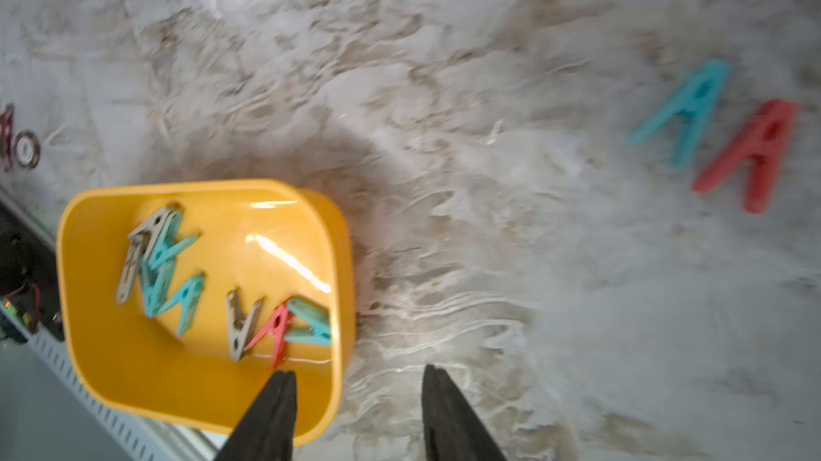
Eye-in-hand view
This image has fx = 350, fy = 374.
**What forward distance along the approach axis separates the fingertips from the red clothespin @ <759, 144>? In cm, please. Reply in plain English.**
Moving straight along its axis, the tool tip reaches the level of the red clothespin @ <759, 144> after 11.1 cm.

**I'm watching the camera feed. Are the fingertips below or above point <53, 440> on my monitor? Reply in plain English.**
The fingertips appear above point <53, 440> in the image.

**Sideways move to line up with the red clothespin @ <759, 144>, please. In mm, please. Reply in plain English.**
I need to move sideways to line up with the red clothespin @ <759, 144>, and the move is 208 mm to the right.

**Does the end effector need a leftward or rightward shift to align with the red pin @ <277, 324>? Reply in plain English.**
To line up with the red pin @ <277, 324>, the gripper must shift left.

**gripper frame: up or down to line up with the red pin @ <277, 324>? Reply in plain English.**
To aim directly at the red pin @ <277, 324>, the end effector must shift, in its own frame, down.

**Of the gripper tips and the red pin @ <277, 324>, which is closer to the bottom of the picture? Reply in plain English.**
The gripper tips are nearer the bottom of the picture than the red pin @ <277, 324>.

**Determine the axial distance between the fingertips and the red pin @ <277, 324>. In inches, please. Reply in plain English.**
Ignoring sideways offset, the red pin @ <277, 324> is ahead of the fingertips along the gripper's pointing direction by 5.7 in.

